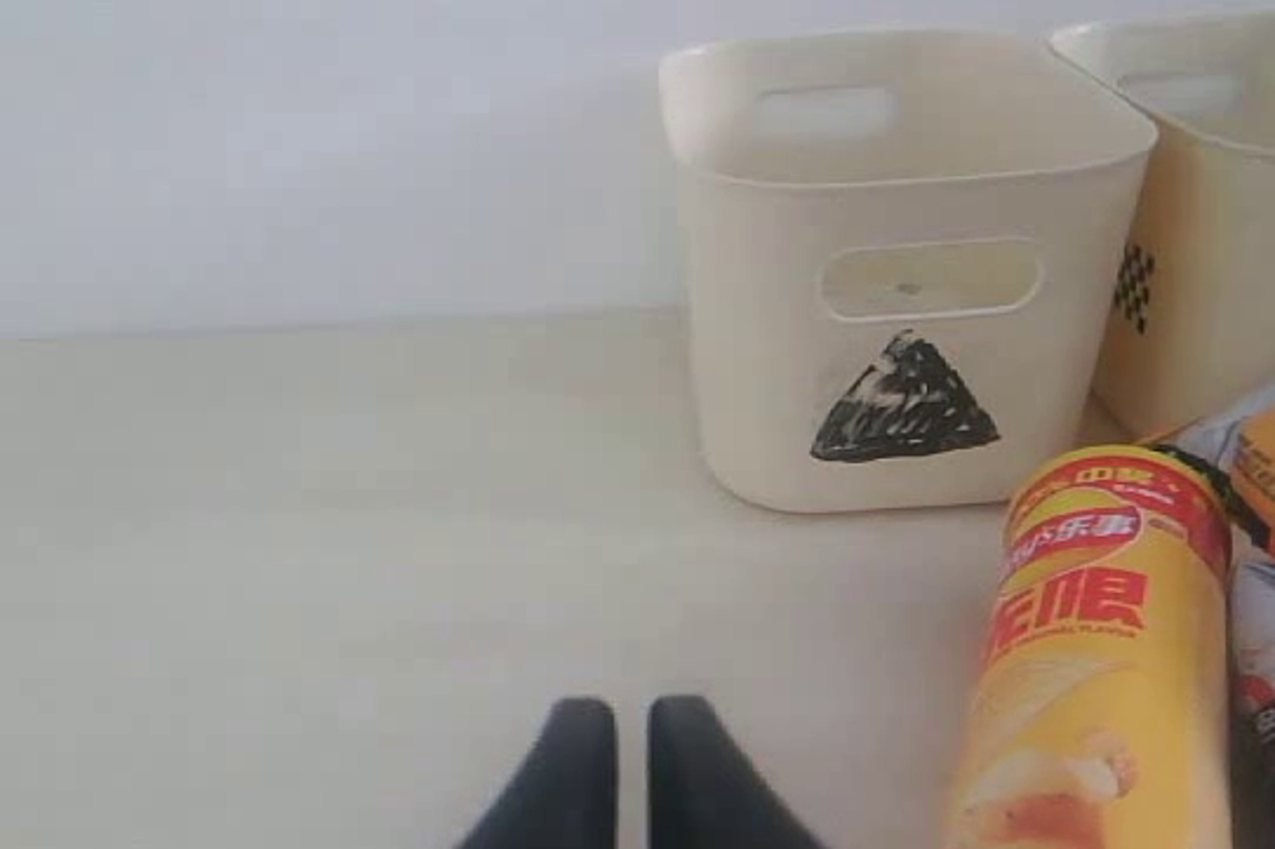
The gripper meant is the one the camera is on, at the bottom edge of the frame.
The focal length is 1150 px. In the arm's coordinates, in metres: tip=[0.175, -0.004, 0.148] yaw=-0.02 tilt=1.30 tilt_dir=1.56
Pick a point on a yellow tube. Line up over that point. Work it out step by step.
Yellow tube: pixel (1099, 753)
Where the gripper would land: below the picture
Offset right in the picture: about 0.100 m
Offset up in the picture: about 0.104 m
Picture right, in the arm's axes = (cos(yaw), sin(yaw)) = (cos(-0.02), sin(-0.02)) = (1.000, -0.020)
Picture up, in the arm's axes = (-sin(yaw), cos(yaw)) = (0.020, 1.000)
Move = offset right * picture right + offset up * picture up = 0.100 * (1.000, -0.020) + 0.104 * (0.020, 1.000) = (0.102, 0.102) m
Target = tip + move = (0.175, -0.004) + (0.102, 0.102) = (0.277, 0.098) m
Distance to move = sqrt(0.102^2 + 0.102^2) = 0.144 m
Already lined up (within 0.02 m)? 0.144 >= 0.02, so no
